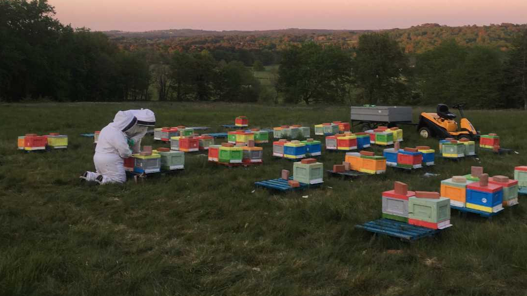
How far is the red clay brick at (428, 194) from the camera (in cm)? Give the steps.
Opposite edges: (414, 194), (440, 195)
Actual span ≈ 35.7 cm
Span in the image = √((440 - 414)² + (195 - 194)²) = 26 px
Focal length ≈ 460 px
Distance from the camera = focal length × actual span / span in the image = 460 × 35.7 / 26 = 631.6 cm
